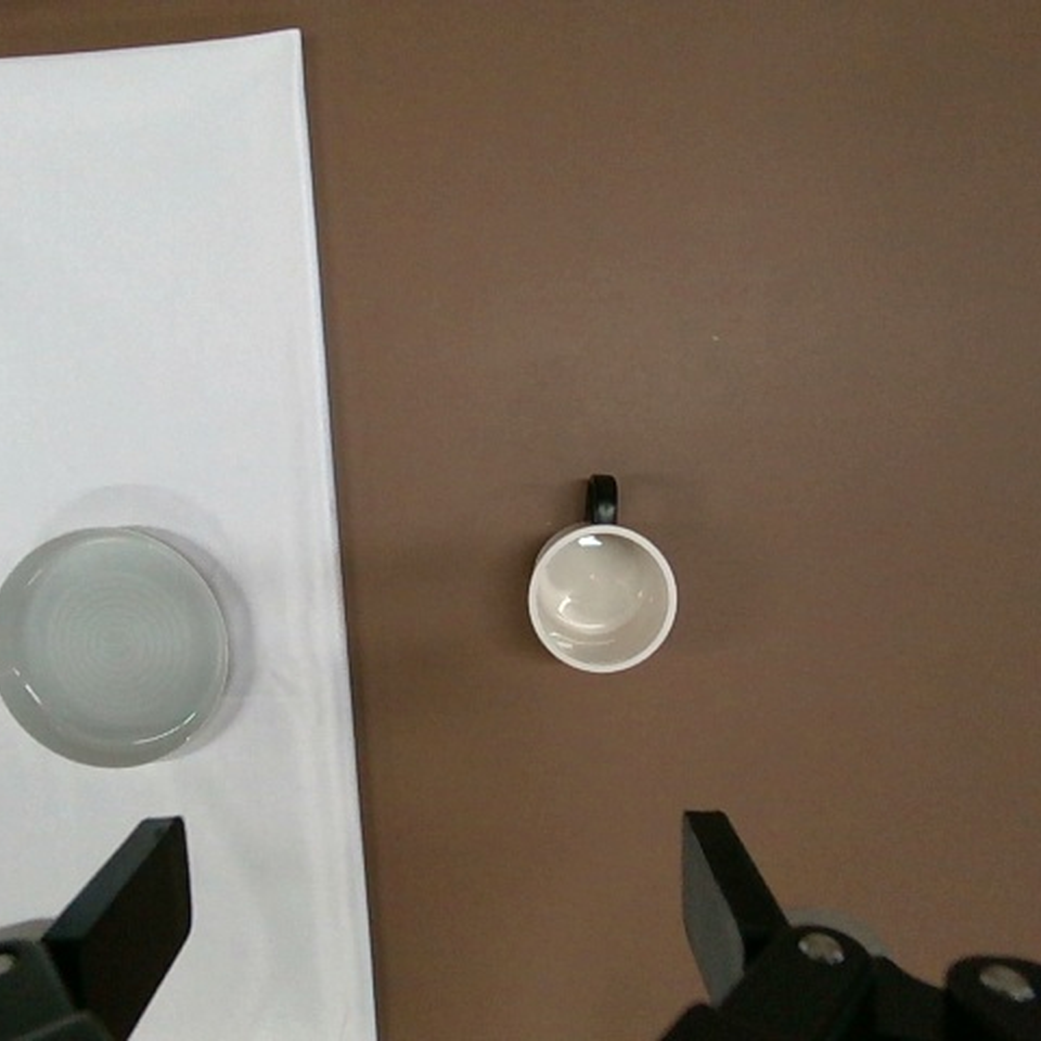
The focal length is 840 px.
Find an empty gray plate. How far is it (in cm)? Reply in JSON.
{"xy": [111, 645], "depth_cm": 63.2}
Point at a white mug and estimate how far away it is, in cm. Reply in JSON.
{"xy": [601, 599], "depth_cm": 61.4}
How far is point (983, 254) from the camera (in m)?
0.583
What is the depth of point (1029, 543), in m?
0.599
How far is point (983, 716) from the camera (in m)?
0.611
